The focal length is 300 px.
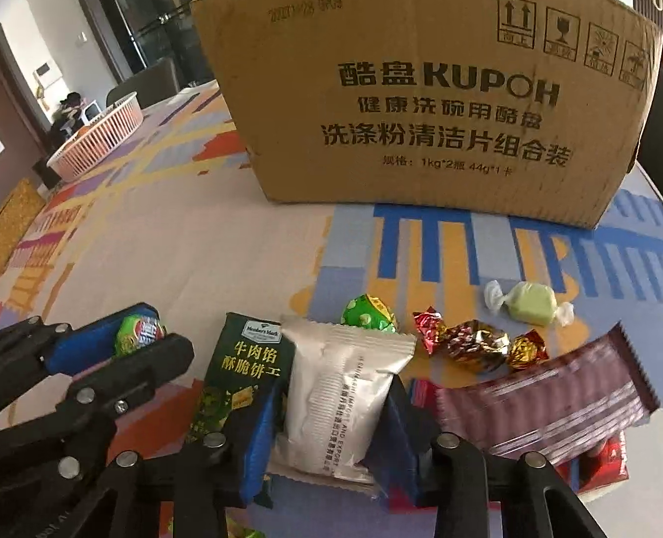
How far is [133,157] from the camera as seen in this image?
38.8cm

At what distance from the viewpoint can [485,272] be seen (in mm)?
150

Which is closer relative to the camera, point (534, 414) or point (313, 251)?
point (534, 414)

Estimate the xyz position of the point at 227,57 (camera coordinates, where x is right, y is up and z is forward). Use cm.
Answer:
(-5.1, 10.8, 12.0)

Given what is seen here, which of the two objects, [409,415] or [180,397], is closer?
[409,415]

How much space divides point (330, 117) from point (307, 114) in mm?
12

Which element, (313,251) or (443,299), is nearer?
(443,299)

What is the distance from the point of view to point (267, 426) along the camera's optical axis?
8.4 centimetres

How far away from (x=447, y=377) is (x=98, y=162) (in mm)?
673

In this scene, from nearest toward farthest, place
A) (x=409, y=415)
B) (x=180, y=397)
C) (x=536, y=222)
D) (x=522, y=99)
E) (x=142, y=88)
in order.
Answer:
(x=409, y=415) → (x=522, y=99) → (x=180, y=397) → (x=536, y=222) → (x=142, y=88)

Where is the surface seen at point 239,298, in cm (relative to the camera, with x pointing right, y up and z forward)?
(-5.3, -1.7, 16.9)

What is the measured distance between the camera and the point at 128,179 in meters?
0.332

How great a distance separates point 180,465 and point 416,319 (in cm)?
10.1

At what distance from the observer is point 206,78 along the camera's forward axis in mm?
1444

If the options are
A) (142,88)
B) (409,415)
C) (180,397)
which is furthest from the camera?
(142,88)

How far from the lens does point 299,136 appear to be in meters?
0.158

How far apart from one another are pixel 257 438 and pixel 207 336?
98mm

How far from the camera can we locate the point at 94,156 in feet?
1.443

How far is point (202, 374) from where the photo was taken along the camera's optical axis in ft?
0.471

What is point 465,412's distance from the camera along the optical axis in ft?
0.316

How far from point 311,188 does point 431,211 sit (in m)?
0.077

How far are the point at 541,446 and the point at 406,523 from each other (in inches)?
2.37

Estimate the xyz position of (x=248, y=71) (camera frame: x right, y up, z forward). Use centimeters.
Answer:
(-4.1, 10.1, 12.6)
